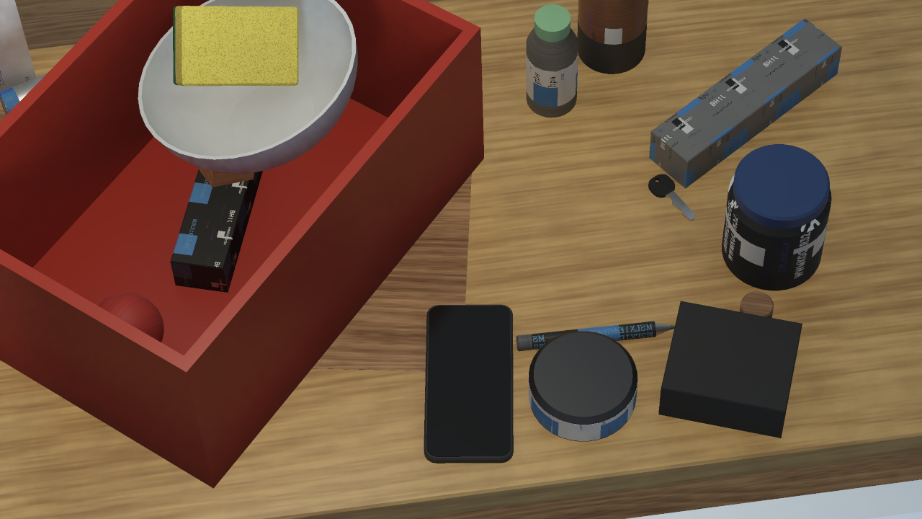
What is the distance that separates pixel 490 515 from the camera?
2775 millimetres

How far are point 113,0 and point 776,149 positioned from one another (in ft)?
5.455

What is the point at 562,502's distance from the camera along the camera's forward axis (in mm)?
2782

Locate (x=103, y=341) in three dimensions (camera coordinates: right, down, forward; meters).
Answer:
(-0.262, 0.060, 1.669)

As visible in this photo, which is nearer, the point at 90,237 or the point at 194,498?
the point at 194,498

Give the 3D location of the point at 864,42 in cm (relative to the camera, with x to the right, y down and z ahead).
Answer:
(35.3, -19.0, 199.7)

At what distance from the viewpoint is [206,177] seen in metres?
1.859

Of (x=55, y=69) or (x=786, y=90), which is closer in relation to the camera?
(x=55, y=69)

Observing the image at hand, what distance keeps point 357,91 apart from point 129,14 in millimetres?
226

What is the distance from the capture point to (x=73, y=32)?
3.231 metres

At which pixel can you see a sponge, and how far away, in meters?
[235, 45], 1.808 meters

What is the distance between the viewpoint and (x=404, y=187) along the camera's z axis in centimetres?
181.1

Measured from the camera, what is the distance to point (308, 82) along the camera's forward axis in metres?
1.849

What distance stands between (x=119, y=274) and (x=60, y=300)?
21.3cm

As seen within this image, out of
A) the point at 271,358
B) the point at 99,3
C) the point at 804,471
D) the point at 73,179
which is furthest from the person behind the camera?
the point at 99,3

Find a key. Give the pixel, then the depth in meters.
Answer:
(668, 192), 1.906 meters

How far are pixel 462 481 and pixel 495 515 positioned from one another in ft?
3.372

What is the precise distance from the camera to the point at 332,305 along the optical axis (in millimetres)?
1796

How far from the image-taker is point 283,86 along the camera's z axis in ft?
6.090
